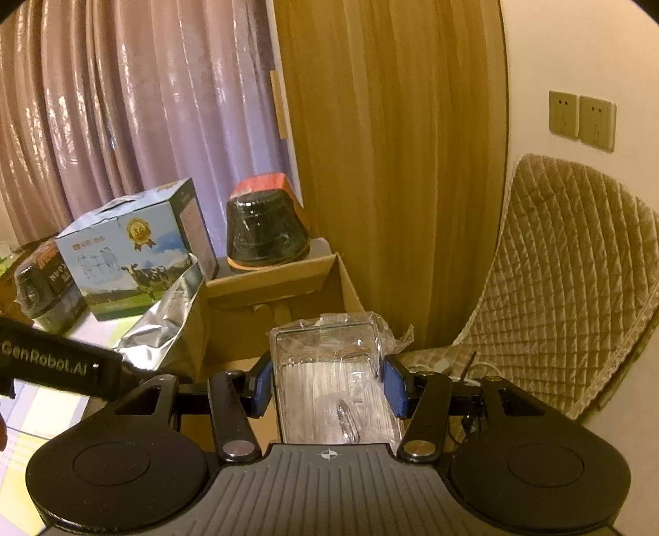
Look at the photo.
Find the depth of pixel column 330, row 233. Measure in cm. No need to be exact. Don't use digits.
sixty-six centimetres
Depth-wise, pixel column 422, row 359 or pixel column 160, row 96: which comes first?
pixel column 422, row 359
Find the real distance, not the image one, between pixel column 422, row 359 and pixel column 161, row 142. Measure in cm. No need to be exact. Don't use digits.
one hundred thirty-seven centimetres
